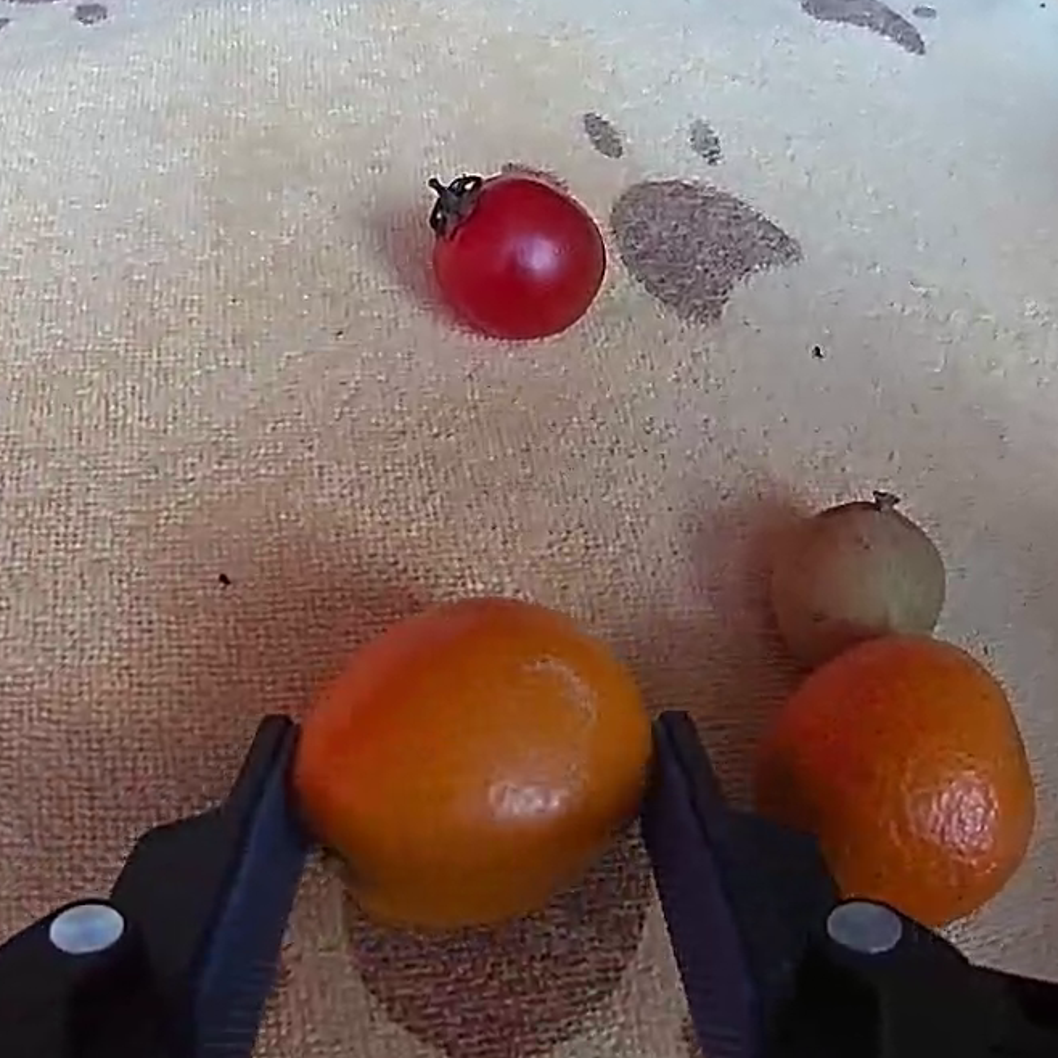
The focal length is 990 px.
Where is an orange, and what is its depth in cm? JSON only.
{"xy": [479, 750], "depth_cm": 9.8}
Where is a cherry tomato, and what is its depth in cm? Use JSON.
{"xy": [515, 256], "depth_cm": 16.2}
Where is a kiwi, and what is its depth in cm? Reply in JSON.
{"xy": [854, 576], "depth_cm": 13.0}
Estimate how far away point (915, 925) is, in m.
0.075
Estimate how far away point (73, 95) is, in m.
0.189
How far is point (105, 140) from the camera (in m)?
0.185
